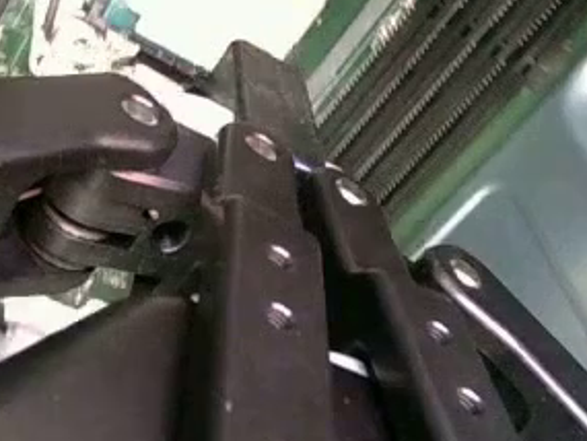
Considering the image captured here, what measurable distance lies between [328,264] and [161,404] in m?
0.043

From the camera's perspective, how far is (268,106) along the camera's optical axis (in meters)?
0.143

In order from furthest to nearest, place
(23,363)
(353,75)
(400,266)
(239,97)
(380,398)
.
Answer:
(353,75), (239,97), (400,266), (380,398), (23,363)

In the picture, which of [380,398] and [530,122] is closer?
[380,398]

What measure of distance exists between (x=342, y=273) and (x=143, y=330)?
0.035 m

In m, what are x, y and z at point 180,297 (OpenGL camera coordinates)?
(-0.012, -0.008, -0.089)

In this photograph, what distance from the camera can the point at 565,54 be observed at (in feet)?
0.717

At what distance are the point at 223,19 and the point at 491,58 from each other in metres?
0.071

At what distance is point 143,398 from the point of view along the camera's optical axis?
2.92 inches

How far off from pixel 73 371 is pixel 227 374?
0.014m

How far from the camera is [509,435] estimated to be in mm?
87

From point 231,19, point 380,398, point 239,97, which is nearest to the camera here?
point 380,398

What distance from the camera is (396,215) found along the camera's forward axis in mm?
244

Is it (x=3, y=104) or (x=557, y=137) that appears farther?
(x=557, y=137)

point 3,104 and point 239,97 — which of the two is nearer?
point 3,104

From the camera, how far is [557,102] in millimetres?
225

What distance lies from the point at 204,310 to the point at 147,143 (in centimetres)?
3.1

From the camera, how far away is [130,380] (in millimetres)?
75

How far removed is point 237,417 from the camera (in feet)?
0.222

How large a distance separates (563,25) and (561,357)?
0.121 m

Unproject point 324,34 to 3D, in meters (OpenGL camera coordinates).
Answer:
(0.008, 0.047, -0.206)

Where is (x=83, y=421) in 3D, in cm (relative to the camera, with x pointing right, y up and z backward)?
(-1.8, -1.7, -6.8)

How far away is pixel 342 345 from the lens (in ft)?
0.347
